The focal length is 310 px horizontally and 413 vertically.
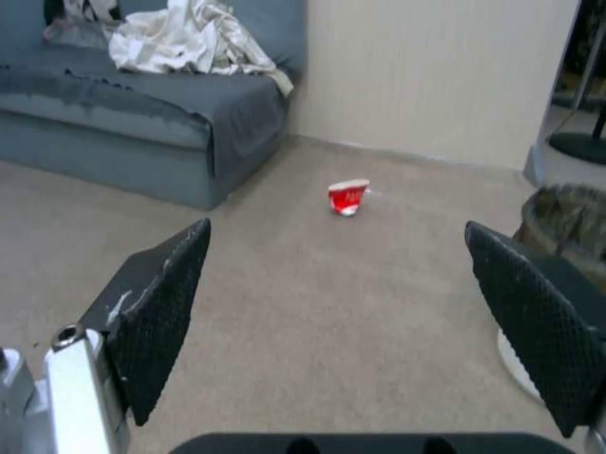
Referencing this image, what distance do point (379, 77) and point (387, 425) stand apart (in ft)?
4.056

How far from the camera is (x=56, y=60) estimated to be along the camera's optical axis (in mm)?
1181

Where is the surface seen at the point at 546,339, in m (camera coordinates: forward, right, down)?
(0.084, 0.067, 0.022)

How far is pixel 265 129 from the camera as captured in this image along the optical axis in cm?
122.0

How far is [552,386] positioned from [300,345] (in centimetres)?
56.2

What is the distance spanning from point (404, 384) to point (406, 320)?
0.502 feet

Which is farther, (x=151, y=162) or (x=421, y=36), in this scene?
(x=421, y=36)

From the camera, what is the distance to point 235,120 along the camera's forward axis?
1.005 m

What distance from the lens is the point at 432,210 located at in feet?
3.676

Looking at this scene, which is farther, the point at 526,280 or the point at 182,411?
the point at 182,411

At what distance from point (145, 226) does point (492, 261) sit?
3.218 ft

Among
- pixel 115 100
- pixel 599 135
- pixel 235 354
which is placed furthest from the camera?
pixel 599 135

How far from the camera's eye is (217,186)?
1010 mm

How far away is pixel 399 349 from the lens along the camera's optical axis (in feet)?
2.091

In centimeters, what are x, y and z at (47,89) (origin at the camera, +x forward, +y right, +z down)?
(103.2, -85.2, -35.9)

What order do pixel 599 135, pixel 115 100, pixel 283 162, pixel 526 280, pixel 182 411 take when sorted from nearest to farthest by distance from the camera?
pixel 526 280 → pixel 182 411 → pixel 115 100 → pixel 283 162 → pixel 599 135

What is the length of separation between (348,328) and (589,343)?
614mm

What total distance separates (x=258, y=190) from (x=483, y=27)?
1.077m

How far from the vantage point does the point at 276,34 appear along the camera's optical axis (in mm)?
1341

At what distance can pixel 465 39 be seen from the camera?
1.314 metres

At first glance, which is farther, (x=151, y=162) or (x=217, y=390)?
(x=151, y=162)

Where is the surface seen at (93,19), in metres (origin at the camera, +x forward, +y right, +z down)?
(1.473, -0.998, -0.768)

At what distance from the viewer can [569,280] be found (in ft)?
0.279
